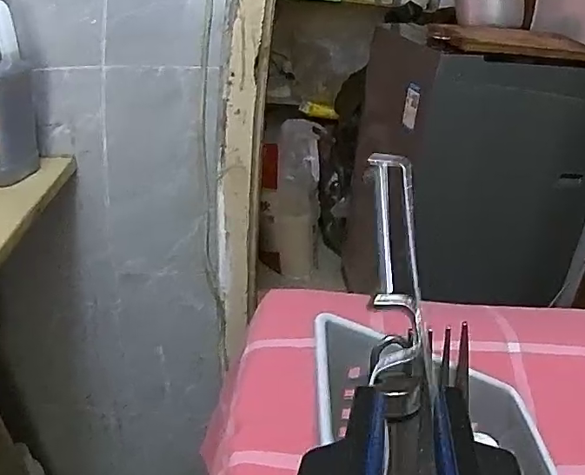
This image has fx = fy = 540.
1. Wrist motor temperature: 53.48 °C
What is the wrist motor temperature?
The wrist motor temperature is 53.48 °C.
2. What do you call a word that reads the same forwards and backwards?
A word that reads the same in both directions is called a palindrome.
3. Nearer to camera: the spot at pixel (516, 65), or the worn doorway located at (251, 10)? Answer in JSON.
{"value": "worn doorway located at (251, 10)"}
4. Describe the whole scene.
A dark gripper reaches over a pale basket of metal utensils on a pink checked cloth. Behind it are a grey tiled wall, a worn door frame and a large dark cabinet or appliance. Some plastic-wrapped items sit in the cluttered space beyond the frame.
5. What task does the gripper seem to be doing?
It seems to be picking up or putting down a metal utensil at the basket.
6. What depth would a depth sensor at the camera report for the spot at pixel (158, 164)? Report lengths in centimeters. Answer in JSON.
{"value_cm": 70.3}
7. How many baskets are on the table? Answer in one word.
One
